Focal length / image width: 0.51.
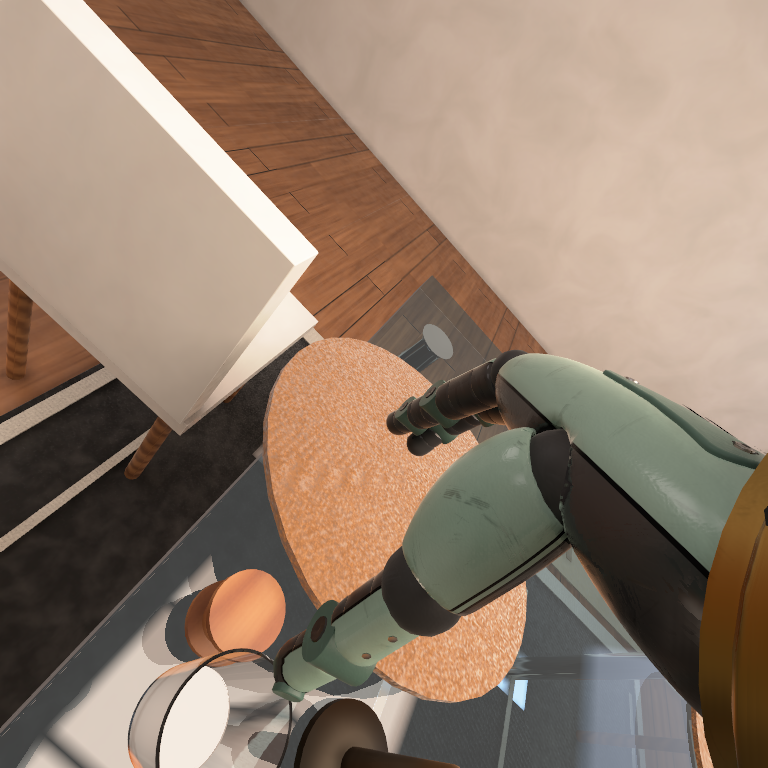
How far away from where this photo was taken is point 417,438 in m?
0.18

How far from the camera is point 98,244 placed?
1.765ft

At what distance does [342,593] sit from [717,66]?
9.877 ft

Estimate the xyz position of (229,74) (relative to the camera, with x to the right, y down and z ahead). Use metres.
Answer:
(-0.847, -1.696, 2.242)

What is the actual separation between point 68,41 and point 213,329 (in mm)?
308

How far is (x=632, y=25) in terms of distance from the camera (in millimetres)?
2105

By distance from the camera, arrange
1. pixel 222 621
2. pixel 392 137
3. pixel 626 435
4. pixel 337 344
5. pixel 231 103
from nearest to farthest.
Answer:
pixel 626 435, pixel 222 621, pixel 337 344, pixel 231 103, pixel 392 137

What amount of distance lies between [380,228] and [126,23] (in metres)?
1.50

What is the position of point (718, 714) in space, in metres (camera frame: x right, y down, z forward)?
(0.033, 0.032, 0.040)

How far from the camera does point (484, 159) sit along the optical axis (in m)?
2.69

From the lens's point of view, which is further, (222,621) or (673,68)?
(673,68)

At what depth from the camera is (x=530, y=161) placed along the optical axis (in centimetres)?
259.0

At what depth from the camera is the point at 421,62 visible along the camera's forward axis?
2.54 meters

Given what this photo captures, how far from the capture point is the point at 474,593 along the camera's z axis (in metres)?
0.08

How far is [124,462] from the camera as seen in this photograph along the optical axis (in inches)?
40.36

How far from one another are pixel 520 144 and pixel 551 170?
0.832 feet

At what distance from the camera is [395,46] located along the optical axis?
2553mm

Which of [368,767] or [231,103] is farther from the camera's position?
[231,103]

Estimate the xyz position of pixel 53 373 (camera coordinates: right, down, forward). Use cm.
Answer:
(-83.9, -2.7, 103.8)

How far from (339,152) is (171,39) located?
997 mm

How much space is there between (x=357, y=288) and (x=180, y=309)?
1549mm

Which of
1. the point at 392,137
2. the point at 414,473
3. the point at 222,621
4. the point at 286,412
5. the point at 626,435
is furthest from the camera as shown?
the point at 392,137

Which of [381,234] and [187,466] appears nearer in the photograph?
[187,466]
